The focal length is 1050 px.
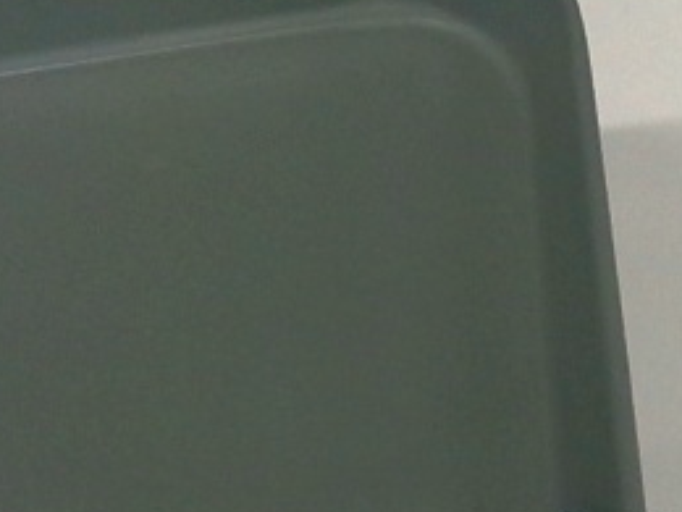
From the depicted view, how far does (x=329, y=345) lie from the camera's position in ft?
0.41

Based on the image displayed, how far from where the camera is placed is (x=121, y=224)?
0.477 ft

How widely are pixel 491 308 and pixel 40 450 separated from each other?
0.182ft

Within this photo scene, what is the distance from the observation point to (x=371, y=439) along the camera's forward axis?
118 mm

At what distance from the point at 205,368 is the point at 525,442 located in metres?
0.04

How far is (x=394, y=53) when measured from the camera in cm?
15.0

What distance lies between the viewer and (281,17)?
157mm

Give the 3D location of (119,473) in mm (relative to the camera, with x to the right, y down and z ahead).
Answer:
(-25, 25, 124)

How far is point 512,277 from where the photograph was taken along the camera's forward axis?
0.416 ft

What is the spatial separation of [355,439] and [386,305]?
0.058 feet

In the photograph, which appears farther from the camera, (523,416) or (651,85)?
(651,85)

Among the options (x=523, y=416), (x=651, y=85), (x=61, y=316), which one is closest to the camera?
(x=523, y=416)

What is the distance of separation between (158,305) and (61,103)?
4.3 centimetres

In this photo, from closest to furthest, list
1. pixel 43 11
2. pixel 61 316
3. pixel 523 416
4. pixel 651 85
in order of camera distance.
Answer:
pixel 523 416 → pixel 61 316 → pixel 43 11 → pixel 651 85

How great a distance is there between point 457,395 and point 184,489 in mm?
32

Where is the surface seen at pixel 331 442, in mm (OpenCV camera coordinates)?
(-1, 21, 119)

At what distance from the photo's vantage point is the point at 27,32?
16.5cm

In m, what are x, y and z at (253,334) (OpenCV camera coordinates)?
(-0.010, 0.010, 0.130)

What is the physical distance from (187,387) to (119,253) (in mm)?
24

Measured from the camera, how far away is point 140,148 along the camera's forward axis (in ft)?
0.50

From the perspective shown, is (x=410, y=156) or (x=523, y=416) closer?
(x=523, y=416)

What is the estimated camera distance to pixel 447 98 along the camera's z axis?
0.473 ft

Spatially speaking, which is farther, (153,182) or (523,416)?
(153,182)
